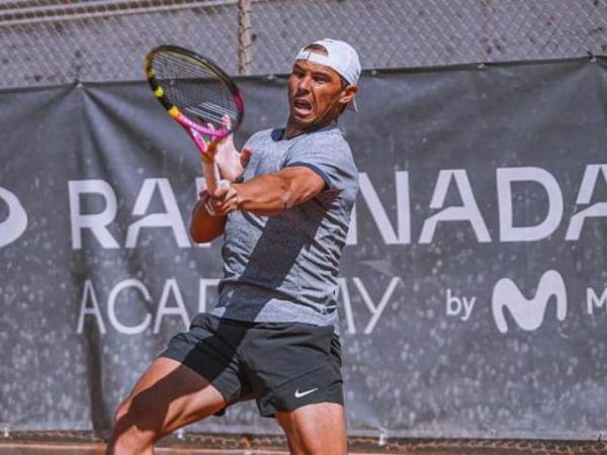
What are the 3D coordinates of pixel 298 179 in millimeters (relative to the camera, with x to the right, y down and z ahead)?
(-13, -140, 7641)

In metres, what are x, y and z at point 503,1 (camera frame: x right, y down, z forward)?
(1.12, -1.27, 14.75)

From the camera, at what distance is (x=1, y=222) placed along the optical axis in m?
13.0

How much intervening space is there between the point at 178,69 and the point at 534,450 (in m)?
3.30

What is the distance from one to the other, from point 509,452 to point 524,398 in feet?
0.90

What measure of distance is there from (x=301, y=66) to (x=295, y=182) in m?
0.87

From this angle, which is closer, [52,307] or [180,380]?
[180,380]

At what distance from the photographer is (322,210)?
8211 mm

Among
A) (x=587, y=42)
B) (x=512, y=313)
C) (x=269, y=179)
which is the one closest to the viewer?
(x=269, y=179)

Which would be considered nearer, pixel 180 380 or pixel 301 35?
pixel 180 380

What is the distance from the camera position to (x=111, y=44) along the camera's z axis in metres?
16.9

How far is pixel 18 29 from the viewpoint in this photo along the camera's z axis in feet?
54.6

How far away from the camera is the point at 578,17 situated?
14909mm

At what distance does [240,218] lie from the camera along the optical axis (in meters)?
8.41

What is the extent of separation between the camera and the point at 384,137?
12089mm

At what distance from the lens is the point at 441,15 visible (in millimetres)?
15209

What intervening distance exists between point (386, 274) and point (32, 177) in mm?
2003

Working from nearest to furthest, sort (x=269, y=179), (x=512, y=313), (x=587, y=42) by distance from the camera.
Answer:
(x=269, y=179)
(x=512, y=313)
(x=587, y=42)

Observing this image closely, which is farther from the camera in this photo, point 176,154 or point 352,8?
point 352,8

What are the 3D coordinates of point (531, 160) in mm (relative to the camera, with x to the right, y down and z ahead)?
(1018, -300, 11733)

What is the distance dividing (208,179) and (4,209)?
5.69m

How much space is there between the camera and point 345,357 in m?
12.1

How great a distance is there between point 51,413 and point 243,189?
580 centimetres
